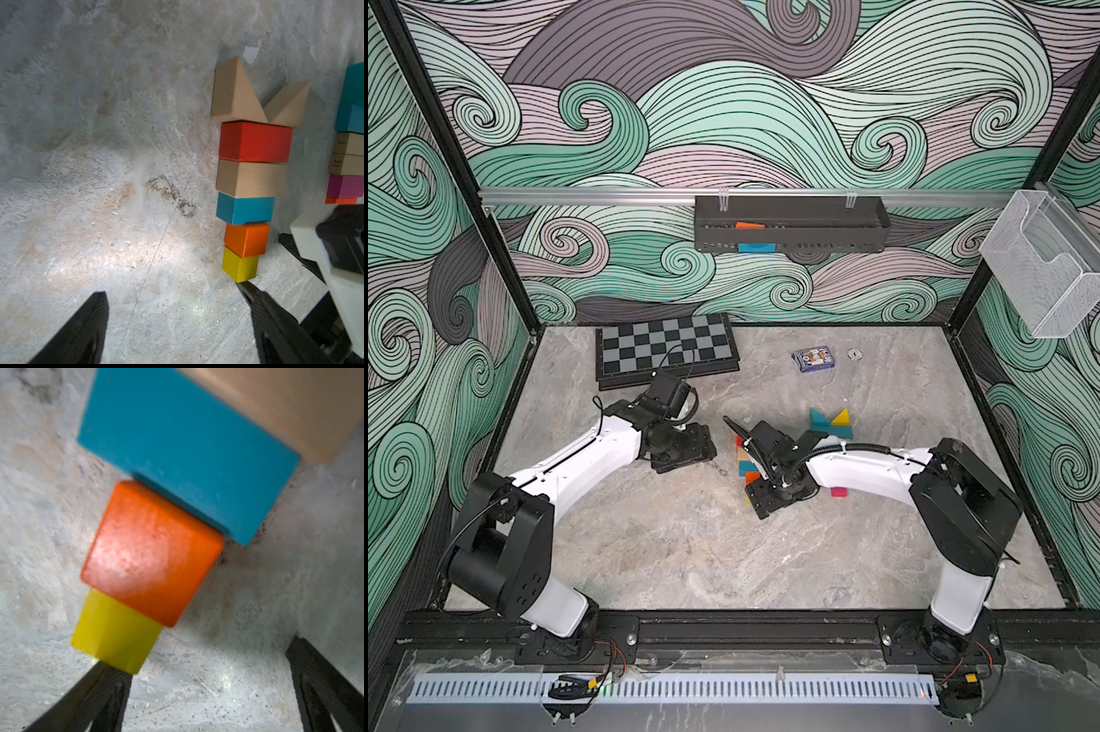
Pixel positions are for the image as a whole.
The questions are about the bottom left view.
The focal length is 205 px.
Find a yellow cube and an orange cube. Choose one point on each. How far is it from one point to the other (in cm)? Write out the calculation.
Yellow cube: at (114, 632), depth ≈ 7.2 cm
Orange cube: at (148, 554), depth ≈ 5.7 cm
Gap in the image plane ≈ 3.1 cm
Depth gap = 7.2 − 5.7 = 1.5 cm
Straight-line distance = √(gap in the image plane² + depth gap²) = √(3.1² + 1.5²) = 3.4 cm
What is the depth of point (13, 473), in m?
0.078
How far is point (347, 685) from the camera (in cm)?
6.9
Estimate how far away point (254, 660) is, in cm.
9.9
